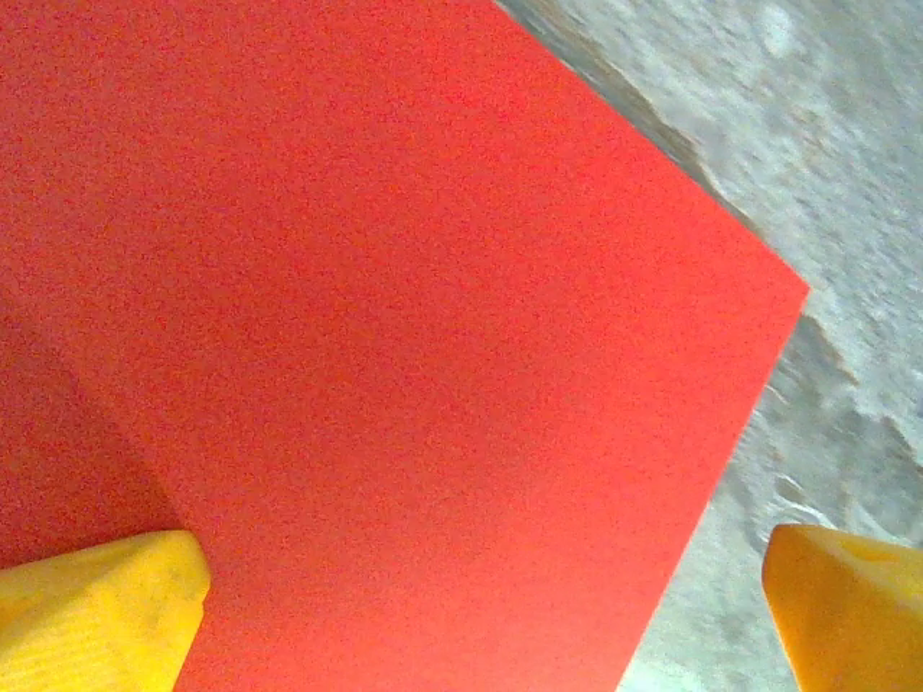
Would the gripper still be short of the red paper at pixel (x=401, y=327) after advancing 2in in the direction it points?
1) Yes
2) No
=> 2)
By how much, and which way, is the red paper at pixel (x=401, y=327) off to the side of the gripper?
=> Left: 0.014m
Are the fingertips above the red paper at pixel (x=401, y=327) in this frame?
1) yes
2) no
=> 2)
